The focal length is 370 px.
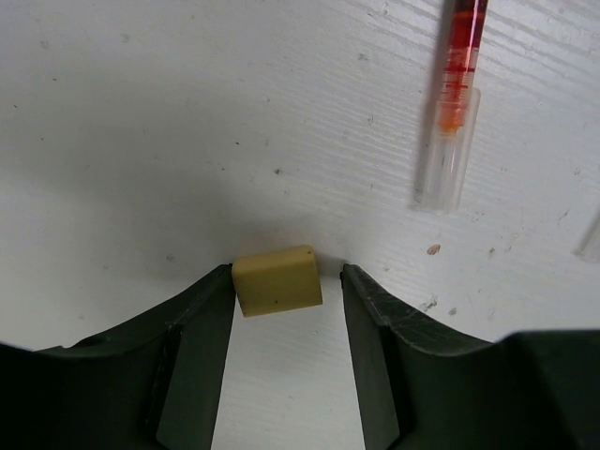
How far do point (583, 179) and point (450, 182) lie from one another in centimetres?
5.3

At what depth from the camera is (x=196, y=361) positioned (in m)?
0.094

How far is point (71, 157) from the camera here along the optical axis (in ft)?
0.432

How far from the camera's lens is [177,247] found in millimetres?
146

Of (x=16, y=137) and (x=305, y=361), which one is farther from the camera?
(x=305, y=361)

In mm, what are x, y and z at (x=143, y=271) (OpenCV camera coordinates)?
(-65, 17, 149)

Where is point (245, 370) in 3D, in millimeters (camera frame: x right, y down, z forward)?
(-27, 65, 170)

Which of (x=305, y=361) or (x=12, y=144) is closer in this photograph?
(x=12, y=144)

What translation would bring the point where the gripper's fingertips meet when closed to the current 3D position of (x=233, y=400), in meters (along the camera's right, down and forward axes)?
(-0.027, 0.066, 0.027)

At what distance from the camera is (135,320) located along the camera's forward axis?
0.291 feet

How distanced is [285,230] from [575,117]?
4.45 inches

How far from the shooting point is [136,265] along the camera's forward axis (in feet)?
0.487

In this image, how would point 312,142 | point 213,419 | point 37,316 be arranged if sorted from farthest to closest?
point 37,316 > point 312,142 > point 213,419

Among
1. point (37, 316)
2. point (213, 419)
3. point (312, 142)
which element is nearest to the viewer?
point (213, 419)

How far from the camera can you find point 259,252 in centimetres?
14.7

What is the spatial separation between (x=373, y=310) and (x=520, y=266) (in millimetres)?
95

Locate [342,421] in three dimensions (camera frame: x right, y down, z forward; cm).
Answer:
(2.0, 9.6, 18.3)

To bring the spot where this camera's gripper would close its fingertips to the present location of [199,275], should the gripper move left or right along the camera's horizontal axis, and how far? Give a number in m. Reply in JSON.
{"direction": "left", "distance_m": 0.037}

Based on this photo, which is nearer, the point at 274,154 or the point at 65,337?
the point at 274,154

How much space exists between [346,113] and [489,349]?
104 mm

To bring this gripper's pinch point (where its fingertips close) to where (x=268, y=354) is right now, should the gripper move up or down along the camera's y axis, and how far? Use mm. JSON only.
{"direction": "down", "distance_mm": 40}

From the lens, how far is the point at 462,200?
0.460 ft

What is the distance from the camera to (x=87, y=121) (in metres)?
0.127

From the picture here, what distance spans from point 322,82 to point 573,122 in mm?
92

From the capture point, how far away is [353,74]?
12.4cm

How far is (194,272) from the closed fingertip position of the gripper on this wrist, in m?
0.038

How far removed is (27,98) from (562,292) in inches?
8.73
